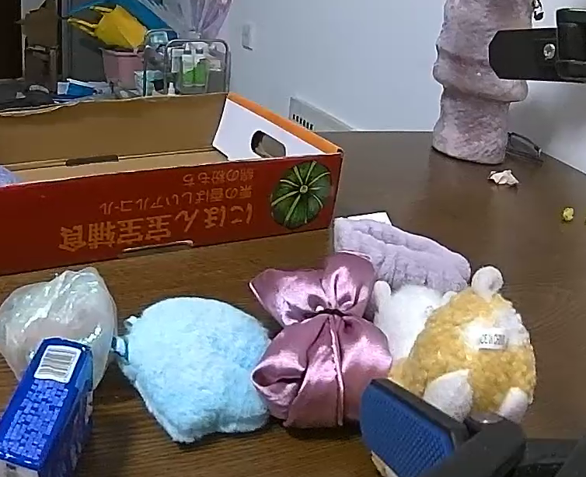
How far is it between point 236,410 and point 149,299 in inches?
5.26

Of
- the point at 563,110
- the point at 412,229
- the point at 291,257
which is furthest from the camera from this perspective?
the point at 563,110

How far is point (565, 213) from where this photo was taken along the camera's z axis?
61.2 centimetres

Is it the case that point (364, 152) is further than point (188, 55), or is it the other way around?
point (188, 55)

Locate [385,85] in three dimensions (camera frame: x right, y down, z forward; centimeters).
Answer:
(22.0, -34.7, 130.4)

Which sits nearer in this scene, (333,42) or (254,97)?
(333,42)

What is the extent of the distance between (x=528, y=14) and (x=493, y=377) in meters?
0.622

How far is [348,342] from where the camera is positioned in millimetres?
278

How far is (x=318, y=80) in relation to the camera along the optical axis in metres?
1.572

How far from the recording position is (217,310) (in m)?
0.307

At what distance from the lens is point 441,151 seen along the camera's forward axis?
774mm

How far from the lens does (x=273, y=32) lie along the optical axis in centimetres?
178.1

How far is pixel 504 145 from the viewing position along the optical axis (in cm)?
76.3

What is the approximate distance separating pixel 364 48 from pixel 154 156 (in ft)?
2.911

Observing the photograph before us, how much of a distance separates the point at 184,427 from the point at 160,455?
0.019m

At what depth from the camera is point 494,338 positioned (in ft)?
0.682

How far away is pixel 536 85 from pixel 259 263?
2.232 ft

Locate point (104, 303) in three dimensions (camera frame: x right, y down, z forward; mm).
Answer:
(-91, 32, 271)

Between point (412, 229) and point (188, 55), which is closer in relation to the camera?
point (412, 229)

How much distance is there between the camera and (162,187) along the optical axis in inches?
15.87

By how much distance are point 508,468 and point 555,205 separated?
637 millimetres

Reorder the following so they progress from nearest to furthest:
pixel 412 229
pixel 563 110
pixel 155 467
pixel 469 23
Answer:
pixel 155 467, pixel 412 229, pixel 469 23, pixel 563 110

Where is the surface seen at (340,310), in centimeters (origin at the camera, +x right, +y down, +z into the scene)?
(2.5, 3.7, 30.1)
